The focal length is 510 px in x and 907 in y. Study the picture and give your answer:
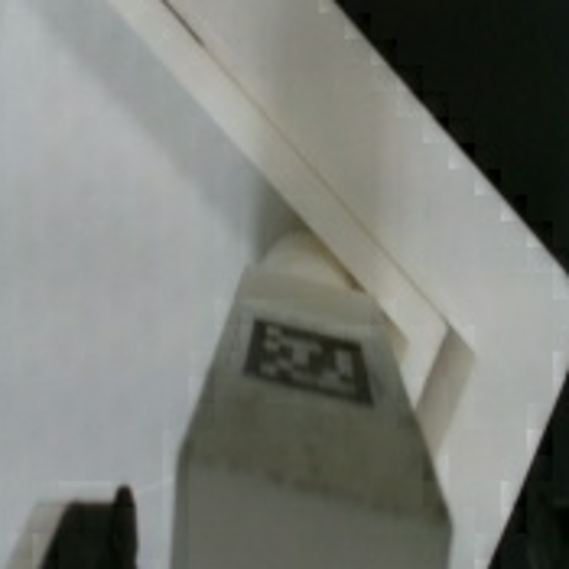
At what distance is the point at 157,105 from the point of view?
0.465ft

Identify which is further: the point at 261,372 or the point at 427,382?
the point at 427,382

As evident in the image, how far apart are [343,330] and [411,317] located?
0.028m

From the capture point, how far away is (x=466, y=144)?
0.464 feet

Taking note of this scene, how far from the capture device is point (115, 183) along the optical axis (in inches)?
5.70

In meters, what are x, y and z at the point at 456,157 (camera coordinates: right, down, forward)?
(0.040, -0.016, 0.117)

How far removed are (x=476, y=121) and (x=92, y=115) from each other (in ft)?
0.347

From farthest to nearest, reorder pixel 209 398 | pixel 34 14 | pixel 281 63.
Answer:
pixel 34 14 > pixel 281 63 > pixel 209 398

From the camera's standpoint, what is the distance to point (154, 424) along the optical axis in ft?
0.500

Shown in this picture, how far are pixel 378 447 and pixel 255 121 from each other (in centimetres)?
6.3

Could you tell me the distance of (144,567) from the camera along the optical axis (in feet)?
0.517

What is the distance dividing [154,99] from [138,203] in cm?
1.7

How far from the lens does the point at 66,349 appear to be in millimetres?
151

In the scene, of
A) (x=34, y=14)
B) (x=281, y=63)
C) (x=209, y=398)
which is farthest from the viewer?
(x=34, y=14)

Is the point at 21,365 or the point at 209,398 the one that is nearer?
the point at 209,398

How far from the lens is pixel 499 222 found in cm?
11.9

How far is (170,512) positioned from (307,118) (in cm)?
8.1

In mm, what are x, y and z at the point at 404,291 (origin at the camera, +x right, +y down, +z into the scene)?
(29, 1, 121)

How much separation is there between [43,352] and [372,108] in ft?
0.335

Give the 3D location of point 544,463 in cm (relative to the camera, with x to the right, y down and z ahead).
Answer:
(7.7, 3.0, 15.1)

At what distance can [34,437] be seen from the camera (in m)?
0.155

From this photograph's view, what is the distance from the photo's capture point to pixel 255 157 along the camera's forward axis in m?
0.118

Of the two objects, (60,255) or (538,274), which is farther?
(60,255)
